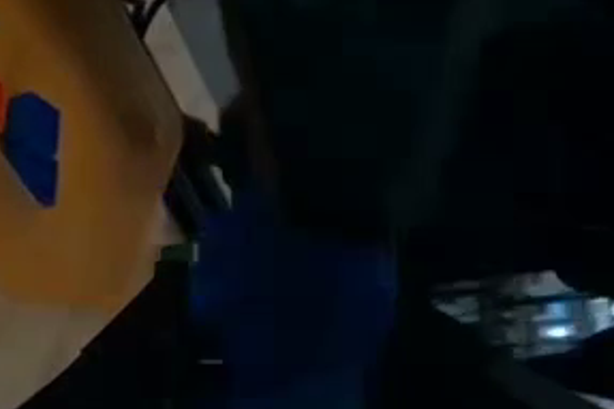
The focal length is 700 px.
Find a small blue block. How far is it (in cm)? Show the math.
Pixel: (31, 114)
Opposite edges: (30, 151), (36, 95)
Size in the image = sqrt((36 - 30)**2 + (151 - 95)**2) = 56 px
Real size ~ 3.7 cm
Distance from the camera = focal length * real size / size in the image = 700 * 3.7 / 56 = 46.2 cm
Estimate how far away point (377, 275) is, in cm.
8.0
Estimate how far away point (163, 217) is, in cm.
63.4
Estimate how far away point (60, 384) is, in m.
0.065
